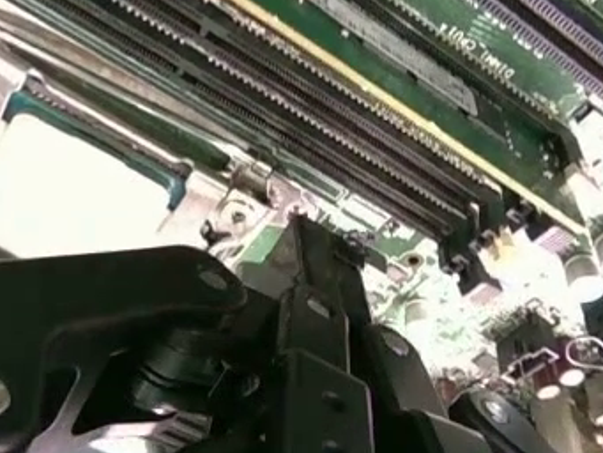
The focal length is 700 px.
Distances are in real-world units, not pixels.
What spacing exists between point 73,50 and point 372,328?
0.083 m

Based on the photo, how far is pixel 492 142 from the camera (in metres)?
0.127

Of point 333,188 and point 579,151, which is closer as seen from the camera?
point 579,151

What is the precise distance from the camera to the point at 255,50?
0.141 m

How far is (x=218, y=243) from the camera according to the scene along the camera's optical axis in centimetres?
17.2

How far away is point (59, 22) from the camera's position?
0.471 feet

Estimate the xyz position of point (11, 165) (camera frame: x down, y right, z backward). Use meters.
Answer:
(-0.014, -0.066, -0.157)

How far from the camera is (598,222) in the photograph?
0.166m

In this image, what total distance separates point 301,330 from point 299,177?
0.061 meters

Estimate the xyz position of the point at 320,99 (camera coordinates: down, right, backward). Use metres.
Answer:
(-0.025, 0.004, -0.145)

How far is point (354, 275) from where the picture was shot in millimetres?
143

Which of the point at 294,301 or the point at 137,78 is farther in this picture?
the point at 137,78

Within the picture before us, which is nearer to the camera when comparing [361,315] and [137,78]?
[361,315]

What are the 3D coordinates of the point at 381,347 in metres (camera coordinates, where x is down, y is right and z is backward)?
(0.021, 0.014, -0.120)

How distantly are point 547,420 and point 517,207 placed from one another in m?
0.084

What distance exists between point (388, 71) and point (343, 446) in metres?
0.065

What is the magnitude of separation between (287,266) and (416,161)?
3.7 centimetres

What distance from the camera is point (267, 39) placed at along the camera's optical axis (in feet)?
0.469

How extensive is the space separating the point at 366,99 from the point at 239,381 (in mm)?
70

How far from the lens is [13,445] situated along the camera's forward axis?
0.213 ft

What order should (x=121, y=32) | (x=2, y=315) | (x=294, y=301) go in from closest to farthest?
(x=2, y=315) → (x=294, y=301) → (x=121, y=32)

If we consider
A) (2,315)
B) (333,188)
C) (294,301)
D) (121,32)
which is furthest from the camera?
(333,188)

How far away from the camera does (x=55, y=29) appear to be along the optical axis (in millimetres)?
144
